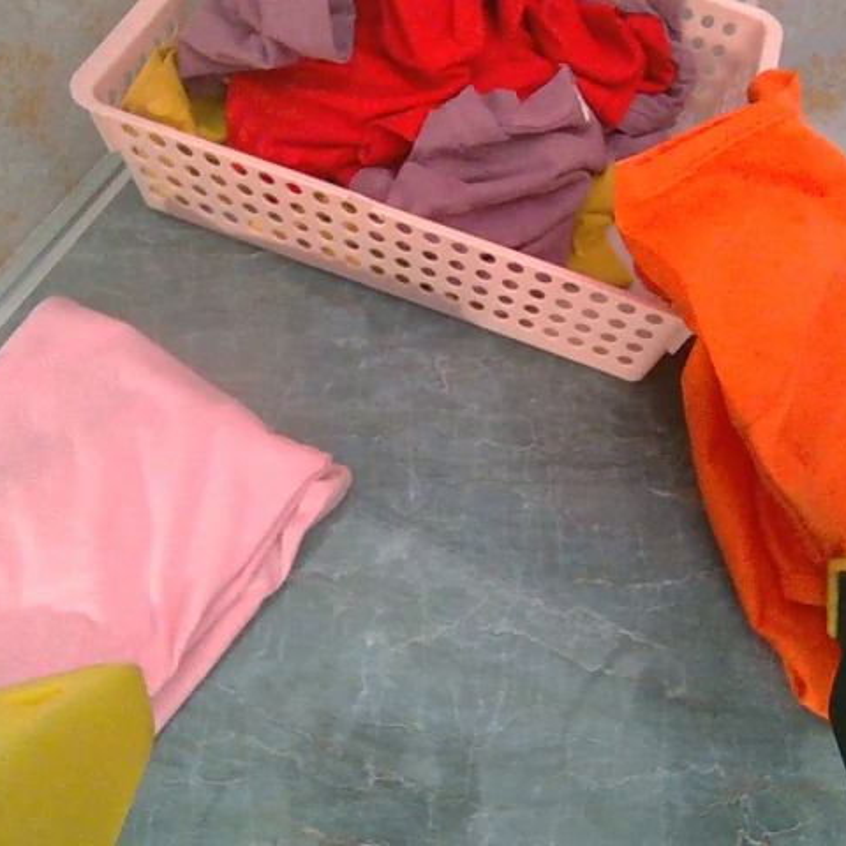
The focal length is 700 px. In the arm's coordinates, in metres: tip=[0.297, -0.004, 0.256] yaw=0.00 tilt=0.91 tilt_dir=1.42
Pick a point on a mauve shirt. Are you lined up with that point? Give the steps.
Mauve shirt: pixel (489, 168)
Where the gripper would land, going straight down: (391, 730)
Offset right in the picture: about 0.034 m
Offset up in the picture: about 0.273 m
Picture right, in the arm's axes = (cos(yaw), sin(yaw)) = (cos(0.00), sin(0.00)) = (1.000, 0.000)
Picture up, in the arm's axes = (-sin(yaw), cos(yaw)) = (0.000, 1.000)
Move = offset right * picture right + offset up * picture up = 0.034 * (1.000, 0.000) + 0.273 * (0.000, 1.000) = (0.034, 0.273) m
New position = tip + move = (0.297, -0.004) + (0.034, 0.273) = (0.331, 0.269) m
Distance to move = sqrt(0.034^2 + 0.273^2) = 0.275 m
Lined up (within 0.02 m)? 0.275 >= 0.02, so no
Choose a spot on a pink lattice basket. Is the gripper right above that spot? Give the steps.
Pink lattice basket: pixel (455, 267)
Where the gripper would land, going straight down: (391, 730)
Offset right in the picture: about 0.019 m
Offset up in the picture: about 0.219 m
Picture right, in the arm's axes = (cos(yaw), sin(yaw)) = (cos(0.00), sin(0.00)) = (1.000, 0.000)
Picture up, in the arm's axes = (-sin(yaw), cos(yaw)) = (0.000, 1.000)
Move = offset right * picture right + offset up * picture up = 0.019 * (1.000, 0.000) + 0.219 * (0.000, 1.000) = (0.019, 0.219) m
New position = tip + move = (0.297, -0.004) + (0.019, 0.219) = (0.316, 0.215) m
Distance to move = sqrt(0.019^2 + 0.219^2) = 0.220 m
Lined up (within 0.02 m)? 0.220 >= 0.02, so no
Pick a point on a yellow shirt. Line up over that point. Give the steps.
Yellow shirt: pixel (161, 78)
Where the gripper would land, going straight down: (391, 730)
Offset right in the picture: about -0.140 m
Offset up in the picture: about 0.311 m
Picture right, in the arm's axes = (cos(yaw), sin(yaw)) = (cos(0.00), sin(0.00)) = (1.000, 0.000)
Picture up, in the arm's axes = (-sin(yaw), cos(yaw)) = (0.000, 1.000)
Move = offset right * picture right + offset up * picture up = -0.140 * (1.000, 0.000) + 0.311 * (0.000, 1.000) = (-0.140, 0.311) m
New position = tip + move = (0.297, -0.004) + (-0.140, 0.311) = (0.157, 0.307) m
Distance to move = sqrt((-0.140)^2 + 0.311^2) = 0.341 m
Lined up to begin with (within 0.02 m)? 0.341 >= 0.02, so no
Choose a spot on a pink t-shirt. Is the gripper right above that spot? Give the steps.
Pink t-shirt: pixel (83, 492)
Where the gripper would land, going straight down: (391, 730)
Offset right in the picture: about -0.142 m
Offset up in the picture: about 0.096 m
Picture right, in the arm's axes = (cos(yaw), sin(yaw)) = (cos(0.00), sin(0.00)) = (1.000, 0.000)
Picture up, in the arm's axes = (-sin(yaw), cos(yaw)) = (0.000, 1.000)
Move = offset right * picture right + offset up * picture up = -0.142 * (1.000, 0.000) + 0.096 * (0.000, 1.000) = (-0.142, 0.096) m
New position = tip + move = (0.297, -0.004) + (-0.142, 0.096) = (0.155, 0.092) m
Distance to move = sqrt((-0.142)^2 + 0.096^2) = 0.171 m
Lined up (within 0.02 m)? 0.171 >= 0.02, so no
